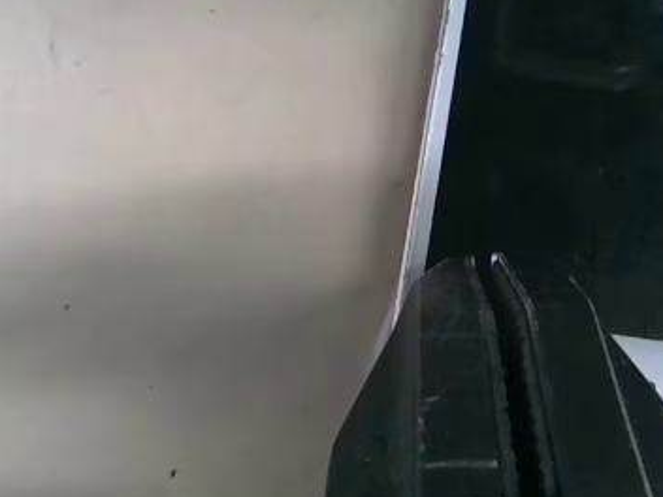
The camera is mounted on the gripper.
The surface at (437, 258) has a depth from the camera of 10.6 centimeters.
Of the surface at (488, 480) and the surface at (68, 339), the one farther from the camera is the surface at (68, 339).
The surface at (130, 240) lies at roughly 12.1 centimeters from the camera.
The image puts the surface at (270, 356) at a depth of 10.9 centimeters.
The image puts the surface at (388, 398) at a depth of 6.8 centimeters.
From the viewpoint of this photo, the surface at (151, 217) is 12.1 centimeters away.
